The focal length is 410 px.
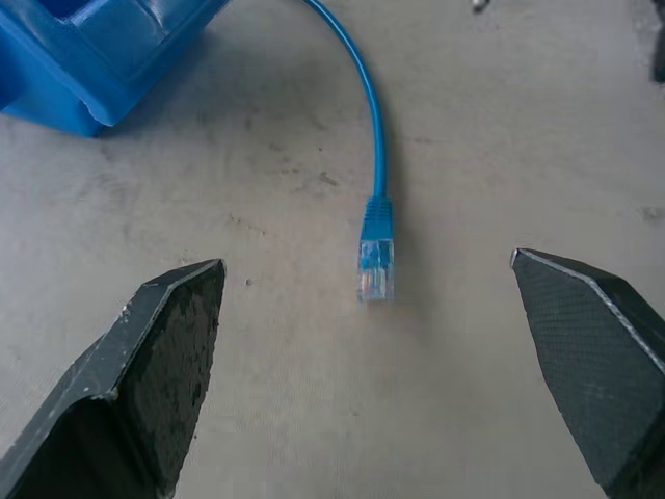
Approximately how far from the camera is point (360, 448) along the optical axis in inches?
4.39

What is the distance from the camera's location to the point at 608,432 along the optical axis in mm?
67

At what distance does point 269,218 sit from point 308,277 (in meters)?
0.03

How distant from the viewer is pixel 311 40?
20.8 centimetres

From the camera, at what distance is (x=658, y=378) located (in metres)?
0.06

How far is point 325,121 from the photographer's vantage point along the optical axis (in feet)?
0.59

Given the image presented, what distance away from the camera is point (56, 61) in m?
0.12

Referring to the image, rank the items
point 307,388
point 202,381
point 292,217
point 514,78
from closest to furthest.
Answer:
1. point 202,381
2. point 307,388
3. point 292,217
4. point 514,78

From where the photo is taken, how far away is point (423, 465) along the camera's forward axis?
0.355 ft

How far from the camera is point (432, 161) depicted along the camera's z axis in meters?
0.17

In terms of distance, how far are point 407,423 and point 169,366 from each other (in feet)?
0.24

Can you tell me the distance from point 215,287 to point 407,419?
0.213 ft

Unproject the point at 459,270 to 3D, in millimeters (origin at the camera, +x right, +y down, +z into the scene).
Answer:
(44, 7, 142)

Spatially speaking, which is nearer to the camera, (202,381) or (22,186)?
(202,381)

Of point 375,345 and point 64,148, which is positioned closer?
point 375,345

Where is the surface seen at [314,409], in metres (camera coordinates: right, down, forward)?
(-0.005, 0.045, 0.116)

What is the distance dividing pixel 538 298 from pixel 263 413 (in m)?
0.08

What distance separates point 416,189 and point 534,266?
0.08m

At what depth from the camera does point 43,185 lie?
0.15m

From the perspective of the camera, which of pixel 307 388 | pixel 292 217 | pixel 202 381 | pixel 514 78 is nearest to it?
pixel 202 381

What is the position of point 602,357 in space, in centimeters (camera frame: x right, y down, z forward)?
(4.6, 1.8, 6.8)

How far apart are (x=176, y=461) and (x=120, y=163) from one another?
0.12 m

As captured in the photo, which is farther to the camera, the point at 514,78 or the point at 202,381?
the point at 514,78
